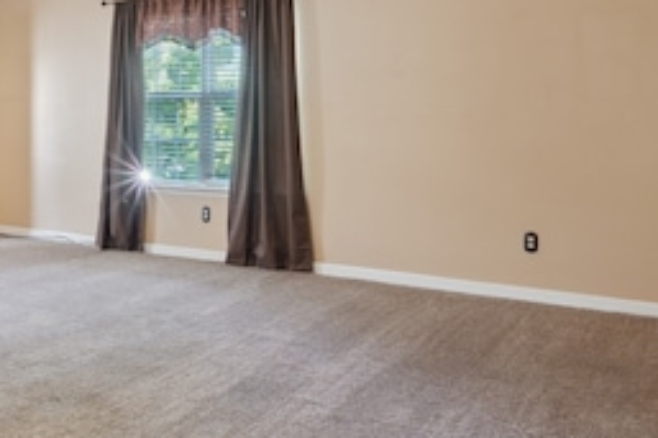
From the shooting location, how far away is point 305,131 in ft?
19.2

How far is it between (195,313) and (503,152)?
2.19 meters

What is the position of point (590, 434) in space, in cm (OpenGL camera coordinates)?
(91, -77, -335)

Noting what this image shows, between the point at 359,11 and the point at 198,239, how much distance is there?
217 centimetres

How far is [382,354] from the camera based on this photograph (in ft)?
13.6

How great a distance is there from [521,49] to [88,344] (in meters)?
3.18

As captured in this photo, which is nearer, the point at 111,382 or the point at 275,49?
the point at 111,382

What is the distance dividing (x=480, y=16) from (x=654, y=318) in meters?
2.01

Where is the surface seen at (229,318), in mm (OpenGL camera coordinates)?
(-585, -559, -4612)

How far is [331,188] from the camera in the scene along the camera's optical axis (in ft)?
19.2

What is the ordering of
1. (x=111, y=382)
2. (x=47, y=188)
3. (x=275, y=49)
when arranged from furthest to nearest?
(x=47, y=188)
(x=275, y=49)
(x=111, y=382)

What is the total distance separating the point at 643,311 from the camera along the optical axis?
5175 millimetres

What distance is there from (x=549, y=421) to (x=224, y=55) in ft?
12.4

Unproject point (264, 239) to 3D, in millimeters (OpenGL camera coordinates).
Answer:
(-490, -140, -5927)

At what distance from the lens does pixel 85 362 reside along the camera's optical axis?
3696 millimetres

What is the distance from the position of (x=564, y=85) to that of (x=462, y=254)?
1227mm

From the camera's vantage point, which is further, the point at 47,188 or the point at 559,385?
the point at 47,188

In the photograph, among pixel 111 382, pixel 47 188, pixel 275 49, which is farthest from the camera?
pixel 47 188

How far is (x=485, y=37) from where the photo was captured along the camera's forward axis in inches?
209

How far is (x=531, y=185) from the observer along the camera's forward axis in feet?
17.5

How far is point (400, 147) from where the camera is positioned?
5.60m

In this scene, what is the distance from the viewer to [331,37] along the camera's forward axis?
5.70 m
